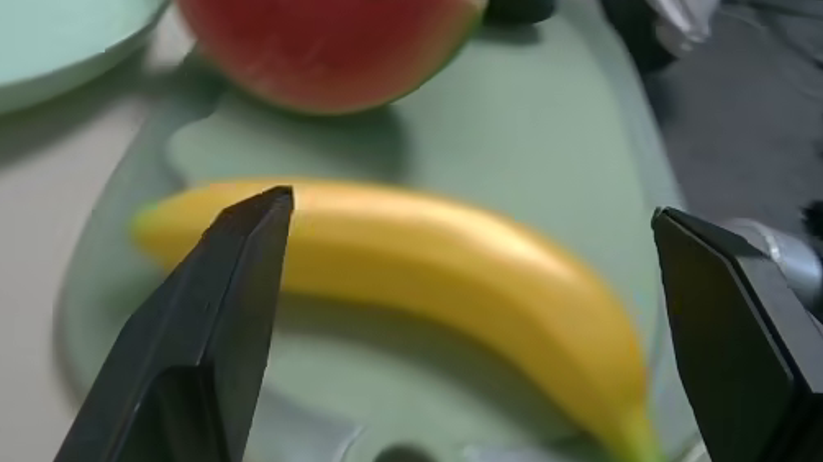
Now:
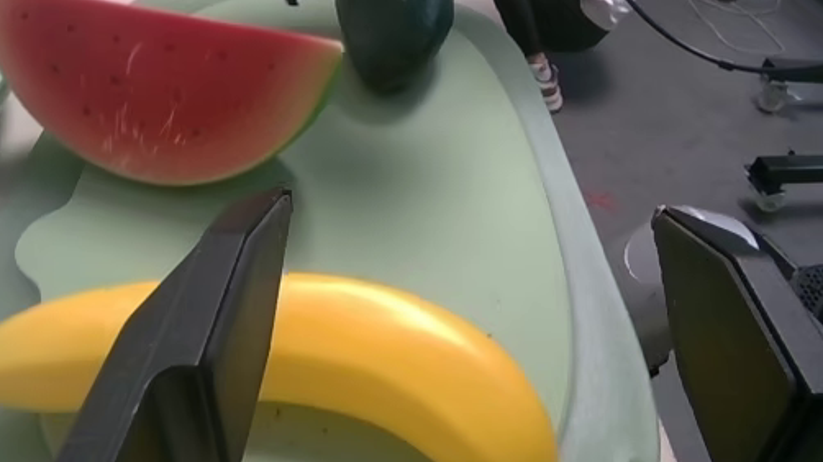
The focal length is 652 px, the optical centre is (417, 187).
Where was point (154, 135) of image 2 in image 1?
[296, 64]
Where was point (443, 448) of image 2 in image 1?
[543, 358]
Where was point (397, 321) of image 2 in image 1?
[514, 245]
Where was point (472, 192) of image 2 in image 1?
[565, 164]
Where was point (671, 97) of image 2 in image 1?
[733, 130]
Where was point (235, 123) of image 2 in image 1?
[373, 62]
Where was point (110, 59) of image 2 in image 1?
out of view
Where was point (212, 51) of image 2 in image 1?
out of view
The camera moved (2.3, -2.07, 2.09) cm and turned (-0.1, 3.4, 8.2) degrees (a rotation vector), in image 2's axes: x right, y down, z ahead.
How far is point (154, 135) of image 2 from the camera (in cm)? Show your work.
Match in image 1: (296, 64)
Lens distortion: small
Corrected for the turn = (296, 64) rotated by (0.1, -3.4, -8.2) degrees = (239, 83)
Disparity in x = 239 − 154 = 85 px
Pixels from centre = 239 − 417 = -178 px
Depth = (focal length × move right − pixels from centre × move ahead) ÷ disparity = (652 × 2.3 − (-178) × 2.09) ÷ 85 = (1499.6 − (-372.02)) ÷ 85 = 1871.62 ÷ 85 = 22.0 cm
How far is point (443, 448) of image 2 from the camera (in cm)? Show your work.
Match in image 1: (543, 358)
Lens distortion: small
Corrected for the turn = (543, 358) rotated by (0.1, -3.4, -8.2) degrees = (526, 338)
Disparity in y = 338 − 448 = -110 px
Pixels from centre = 338 − 187 = 151 px
Depth = (focal length × move down − pixels from centre × move ahead) ÷ disparity = (652 × (-2.07) − 151 × 2.09) ÷ (-110) = (-1349.64 − 315.59) ÷ (-110) = -1665.23 ÷ (-110) = 15.1 cm
